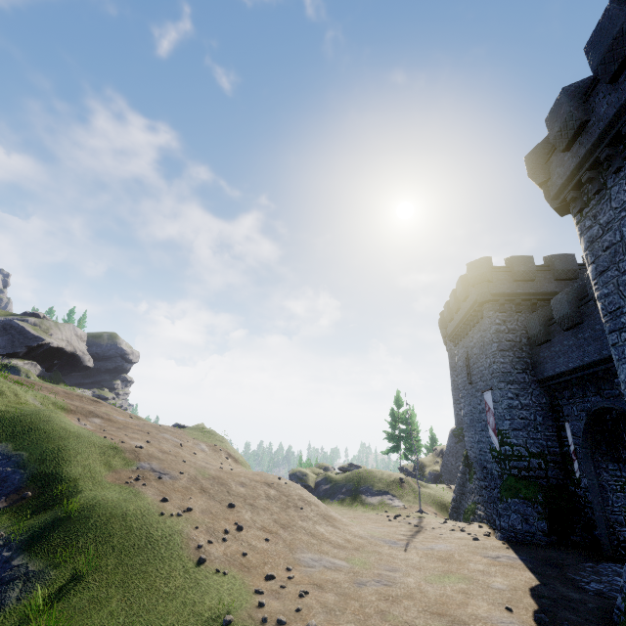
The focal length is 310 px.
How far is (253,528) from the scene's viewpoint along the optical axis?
1352 centimetres

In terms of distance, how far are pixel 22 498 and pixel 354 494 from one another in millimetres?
24827

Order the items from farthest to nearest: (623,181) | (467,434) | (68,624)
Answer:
(467,434)
(623,181)
(68,624)

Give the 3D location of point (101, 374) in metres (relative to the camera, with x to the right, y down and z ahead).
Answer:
(-52.65, 15.20, 77.81)

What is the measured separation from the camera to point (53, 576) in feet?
29.8

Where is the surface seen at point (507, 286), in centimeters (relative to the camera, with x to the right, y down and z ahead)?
(1358, -188, 2189)

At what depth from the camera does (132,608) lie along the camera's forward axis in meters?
8.33

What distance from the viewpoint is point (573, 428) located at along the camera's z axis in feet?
55.9

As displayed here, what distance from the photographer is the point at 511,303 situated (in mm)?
21875

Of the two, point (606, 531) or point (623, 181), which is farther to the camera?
point (606, 531)

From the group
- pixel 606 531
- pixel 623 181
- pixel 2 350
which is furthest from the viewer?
pixel 2 350

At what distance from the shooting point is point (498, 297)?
858 inches

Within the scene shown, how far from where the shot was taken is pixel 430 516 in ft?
75.9

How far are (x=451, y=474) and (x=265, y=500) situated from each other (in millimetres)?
36058

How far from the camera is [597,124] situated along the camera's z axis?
10.6m

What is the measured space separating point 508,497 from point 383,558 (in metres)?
9.31

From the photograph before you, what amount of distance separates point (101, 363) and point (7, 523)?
77.4 metres

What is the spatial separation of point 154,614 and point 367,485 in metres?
25.0

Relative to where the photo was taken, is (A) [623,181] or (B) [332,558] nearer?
(A) [623,181]

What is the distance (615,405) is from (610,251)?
7.59 meters

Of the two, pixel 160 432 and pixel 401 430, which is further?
pixel 401 430

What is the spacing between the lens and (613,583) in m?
11.8

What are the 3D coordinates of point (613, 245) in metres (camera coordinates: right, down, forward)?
(10.11, -2.29, 10.52)
